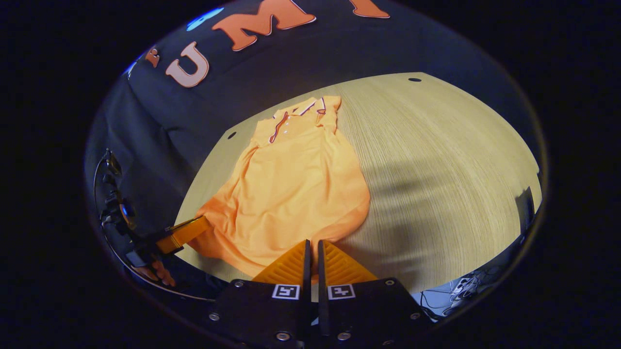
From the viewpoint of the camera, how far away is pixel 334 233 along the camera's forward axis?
17.0 centimetres

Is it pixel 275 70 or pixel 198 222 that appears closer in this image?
pixel 198 222

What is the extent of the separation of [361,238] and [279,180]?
17.4 cm

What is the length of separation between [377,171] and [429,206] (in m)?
0.10

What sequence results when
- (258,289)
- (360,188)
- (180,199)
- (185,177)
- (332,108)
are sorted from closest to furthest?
(258,289) → (360,188) → (332,108) → (180,199) → (185,177)

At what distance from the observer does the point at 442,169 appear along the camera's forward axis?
167 mm

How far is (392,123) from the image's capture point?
0.866 feet

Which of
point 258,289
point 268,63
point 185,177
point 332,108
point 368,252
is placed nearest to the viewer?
point 258,289

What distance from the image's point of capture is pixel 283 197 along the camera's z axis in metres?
0.24

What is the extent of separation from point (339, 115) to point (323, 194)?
249mm

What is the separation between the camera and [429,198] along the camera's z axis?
156 mm

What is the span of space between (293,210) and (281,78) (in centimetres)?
61.7

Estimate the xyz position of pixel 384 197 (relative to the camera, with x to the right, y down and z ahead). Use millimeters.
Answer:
(95, 27, 186)

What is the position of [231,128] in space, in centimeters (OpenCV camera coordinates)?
(-41.4, -29.8, 69.7)

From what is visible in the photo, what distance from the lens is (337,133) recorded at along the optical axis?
0.973ft

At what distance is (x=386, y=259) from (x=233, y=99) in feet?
2.74

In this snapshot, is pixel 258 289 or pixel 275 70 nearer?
pixel 258 289

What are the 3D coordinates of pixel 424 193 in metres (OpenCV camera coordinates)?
(0.147, 0.021, 0.163)

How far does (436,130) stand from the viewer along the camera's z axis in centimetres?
20.7

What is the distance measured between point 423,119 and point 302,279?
1.148ft

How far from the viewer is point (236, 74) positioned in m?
0.47

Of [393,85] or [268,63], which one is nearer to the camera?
[393,85]

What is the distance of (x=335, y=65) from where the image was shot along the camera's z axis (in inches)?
18.24
